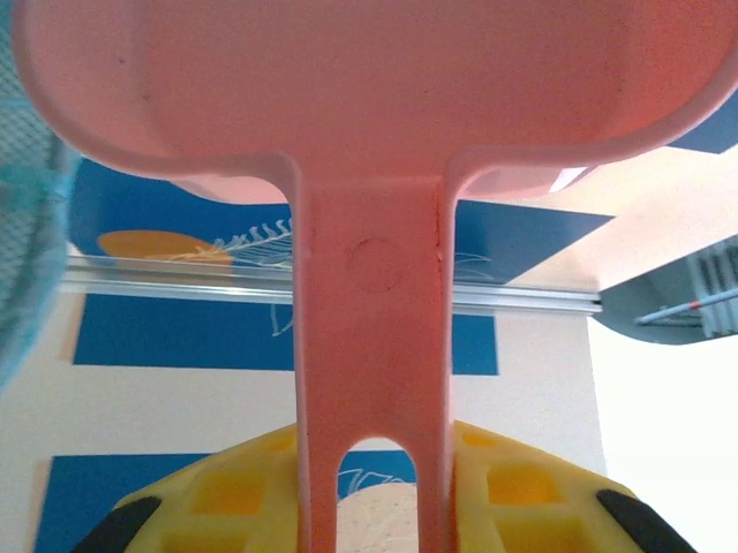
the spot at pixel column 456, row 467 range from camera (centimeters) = 8
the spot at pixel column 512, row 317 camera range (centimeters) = 76
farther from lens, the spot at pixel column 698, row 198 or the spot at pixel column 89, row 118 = spot at pixel column 698, row 198
